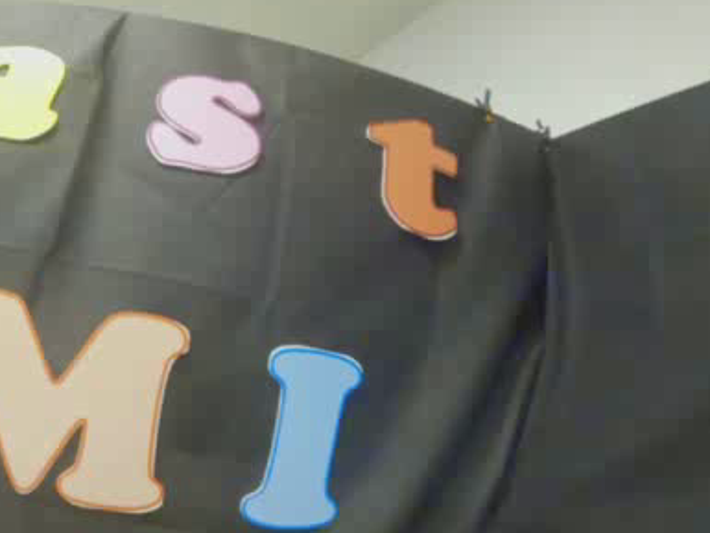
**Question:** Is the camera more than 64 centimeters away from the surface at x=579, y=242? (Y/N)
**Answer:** Y

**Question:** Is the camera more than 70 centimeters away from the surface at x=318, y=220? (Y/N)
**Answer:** Y

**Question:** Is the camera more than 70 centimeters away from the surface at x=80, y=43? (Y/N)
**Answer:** Y

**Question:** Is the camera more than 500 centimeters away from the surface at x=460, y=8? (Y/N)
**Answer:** N

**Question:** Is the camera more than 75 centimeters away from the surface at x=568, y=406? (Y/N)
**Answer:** Y

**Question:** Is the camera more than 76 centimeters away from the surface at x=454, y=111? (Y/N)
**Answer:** Y

